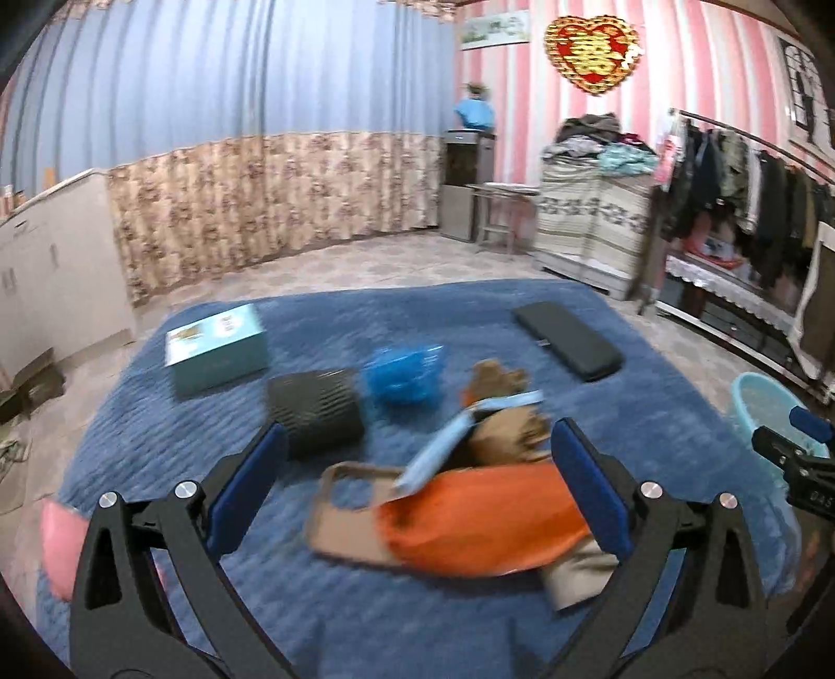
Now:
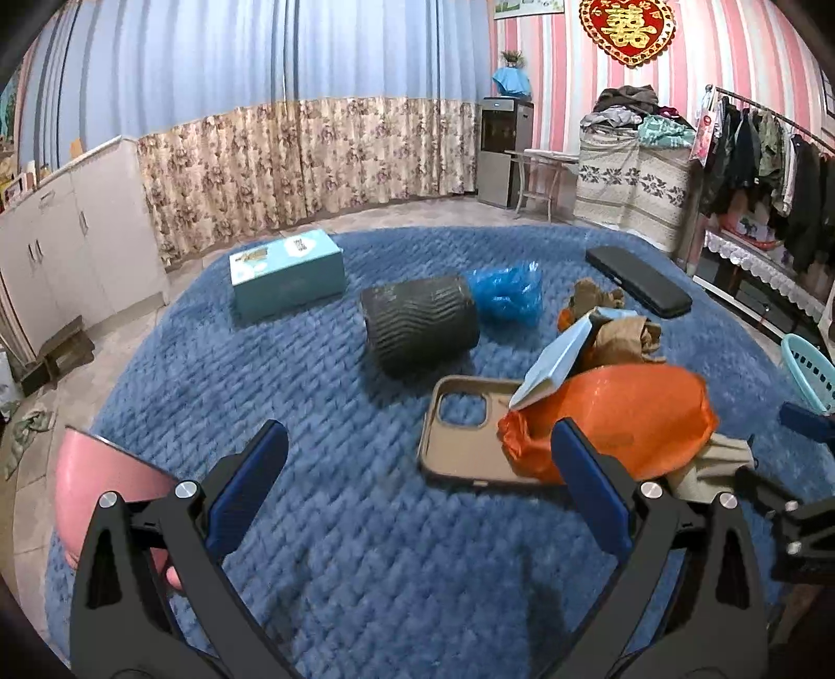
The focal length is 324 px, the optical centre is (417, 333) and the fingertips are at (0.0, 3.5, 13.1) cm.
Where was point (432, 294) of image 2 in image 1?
[323, 390]
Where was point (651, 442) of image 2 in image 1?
[513, 541]
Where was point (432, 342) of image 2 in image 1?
[323, 434]
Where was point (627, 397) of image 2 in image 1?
[489, 499]
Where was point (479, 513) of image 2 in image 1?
[354, 584]
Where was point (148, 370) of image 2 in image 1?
[106, 435]
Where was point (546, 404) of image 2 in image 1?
[413, 500]
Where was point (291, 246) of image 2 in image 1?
[219, 326]
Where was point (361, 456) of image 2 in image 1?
[265, 528]
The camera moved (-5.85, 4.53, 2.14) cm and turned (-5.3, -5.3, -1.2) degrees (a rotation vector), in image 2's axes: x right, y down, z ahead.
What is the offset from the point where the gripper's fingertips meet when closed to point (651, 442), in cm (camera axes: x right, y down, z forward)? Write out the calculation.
In image 1: (513, 541)
Lens distortion: too large to triangulate
Depth ~ 12.9 cm
Right of the camera ~ 12.3 cm
Down from the camera ~ 5.7 cm
From the fingertips = (right, down, depth) - fingertips = (12.3, 5.7, 12.9) - (0.0, 3.5, 13.1) = (12.3, 2.2, -0.2) cm
Between the fingers? no
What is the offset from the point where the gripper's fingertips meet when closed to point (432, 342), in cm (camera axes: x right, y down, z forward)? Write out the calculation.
In image 1: (323, 434)
Lens distortion: too large to triangulate
Depth ~ 20.8 cm
Right of the camera = (x - centre x) * depth / focal length = (432 - 417) * 20.8 / 324 = 1.0 cm
Down from the camera = (y - centre y) * depth / focal length = (342 - 333) * 20.8 / 324 = 0.6 cm
From the fingertips = (right, down, depth) - fingertips = (1.0, 0.6, 20.8) - (0.0, 3.5, 13.1) = (1.0, -2.9, 7.7) cm
Between the fingers? no
